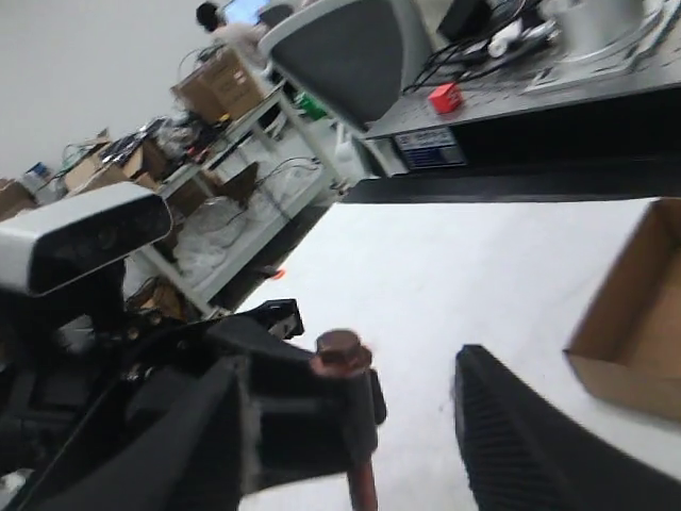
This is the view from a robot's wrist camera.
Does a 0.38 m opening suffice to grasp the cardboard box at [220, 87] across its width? Yes.
